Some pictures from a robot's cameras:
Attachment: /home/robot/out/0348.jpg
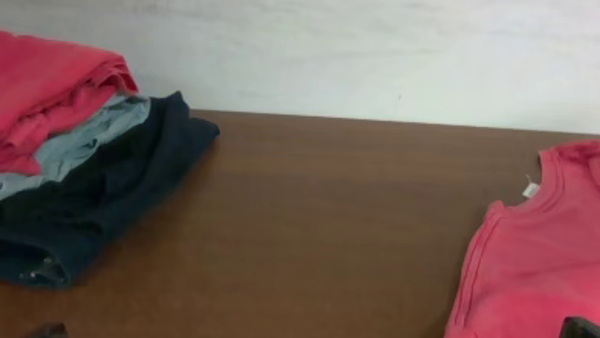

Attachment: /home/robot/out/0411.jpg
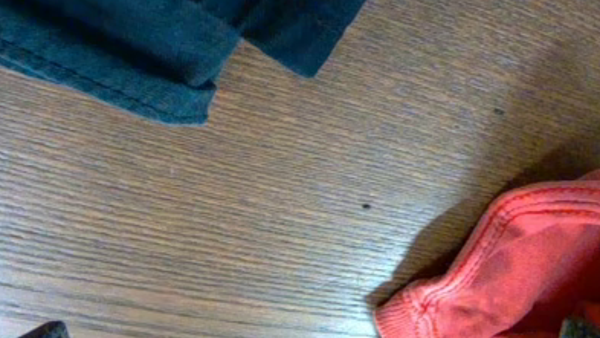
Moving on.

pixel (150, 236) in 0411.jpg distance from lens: 161 mm
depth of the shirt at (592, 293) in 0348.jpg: 358 mm
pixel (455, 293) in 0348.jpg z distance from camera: 362 mm
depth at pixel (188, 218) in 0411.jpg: 160 mm
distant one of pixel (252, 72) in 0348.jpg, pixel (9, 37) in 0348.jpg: Pixel (252, 72) in 0348.jpg
